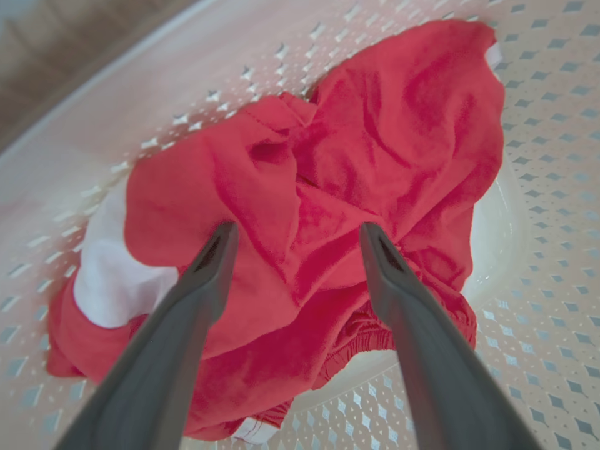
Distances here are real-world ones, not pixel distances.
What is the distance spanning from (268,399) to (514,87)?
0.194 m

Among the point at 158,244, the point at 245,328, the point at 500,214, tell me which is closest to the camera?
the point at 158,244

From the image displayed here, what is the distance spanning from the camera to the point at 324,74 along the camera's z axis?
13.0 centimetres

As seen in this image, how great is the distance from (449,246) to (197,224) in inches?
5.46

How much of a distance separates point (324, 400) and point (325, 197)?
0.149m

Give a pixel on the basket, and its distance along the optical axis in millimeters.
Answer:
(576, 187), 158 millimeters

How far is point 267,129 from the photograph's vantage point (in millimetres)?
119

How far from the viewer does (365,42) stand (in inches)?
4.89

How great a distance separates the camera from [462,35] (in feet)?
0.443

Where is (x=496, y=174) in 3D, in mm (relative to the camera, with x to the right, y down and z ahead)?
(106, -28, 166)

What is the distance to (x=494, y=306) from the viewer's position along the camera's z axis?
0.192m

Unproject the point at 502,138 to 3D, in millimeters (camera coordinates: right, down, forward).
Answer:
(102, -44, 154)

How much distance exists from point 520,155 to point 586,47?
0.215 feet

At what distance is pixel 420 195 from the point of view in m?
0.158

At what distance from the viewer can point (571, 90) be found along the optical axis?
134 mm

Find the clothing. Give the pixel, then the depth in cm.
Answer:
(365, 143), 14.7 cm

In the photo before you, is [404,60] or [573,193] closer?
[404,60]

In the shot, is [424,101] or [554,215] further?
[554,215]

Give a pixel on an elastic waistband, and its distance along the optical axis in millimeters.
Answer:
(365, 337), 192 millimeters

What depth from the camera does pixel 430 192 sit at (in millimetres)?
160

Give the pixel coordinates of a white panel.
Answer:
(109,282)
